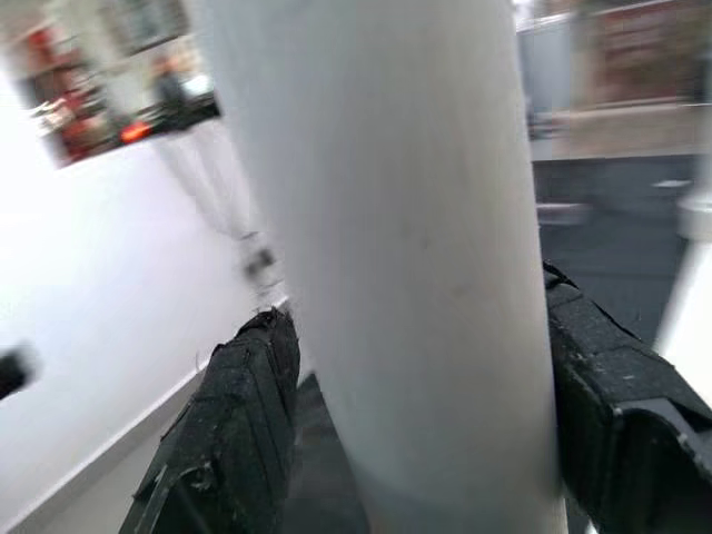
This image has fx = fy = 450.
Report the depth value at the spot at pixel x=422, y=515.
A. 7.3 cm B. 4.2 cm C. 1.4 cm D. 2.4 cm
=> A.
Can you tell how far the spot at pixel x=632, y=338 is from the camera?
A. 6.5 cm B. 30.0 cm C. 14.0 cm D. 64.5 cm
=> A.
Is the spot at pixel x=383, y=26 at less than 8.8 cm from the camera?
A. No B. Yes
=> B.
What depth does the camera see the spot at pixel x=572, y=342 at?
A. 9.3 cm B. 13.6 cm C. 6.4 cm D. 4.4 cm
=> C.
Please report the distance between the lens and the spot at pixel x=600, y=352.
A. 4.2 cm B. 6.2 cm
=> B.
